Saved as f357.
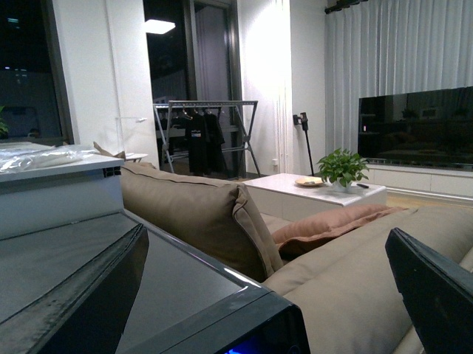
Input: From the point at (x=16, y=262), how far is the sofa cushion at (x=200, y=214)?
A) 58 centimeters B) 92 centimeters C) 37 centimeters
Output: C
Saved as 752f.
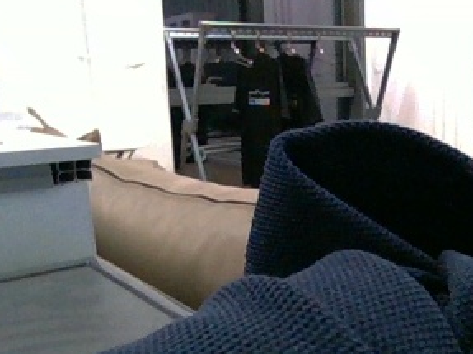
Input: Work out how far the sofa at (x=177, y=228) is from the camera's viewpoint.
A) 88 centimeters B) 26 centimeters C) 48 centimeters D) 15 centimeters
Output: A
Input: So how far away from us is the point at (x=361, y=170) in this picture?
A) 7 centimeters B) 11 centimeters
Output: B
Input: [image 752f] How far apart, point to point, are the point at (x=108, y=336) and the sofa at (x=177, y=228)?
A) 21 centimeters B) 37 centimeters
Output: B
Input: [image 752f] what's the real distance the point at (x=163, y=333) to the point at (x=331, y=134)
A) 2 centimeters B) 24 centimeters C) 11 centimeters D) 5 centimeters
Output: D
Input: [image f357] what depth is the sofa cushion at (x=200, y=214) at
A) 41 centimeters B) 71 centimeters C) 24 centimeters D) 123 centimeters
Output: B
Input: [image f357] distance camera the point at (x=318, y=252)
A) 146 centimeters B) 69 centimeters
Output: B
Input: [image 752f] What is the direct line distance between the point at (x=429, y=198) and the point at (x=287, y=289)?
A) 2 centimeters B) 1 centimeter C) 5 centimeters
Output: C
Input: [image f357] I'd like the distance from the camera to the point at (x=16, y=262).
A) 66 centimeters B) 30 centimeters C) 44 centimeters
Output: C
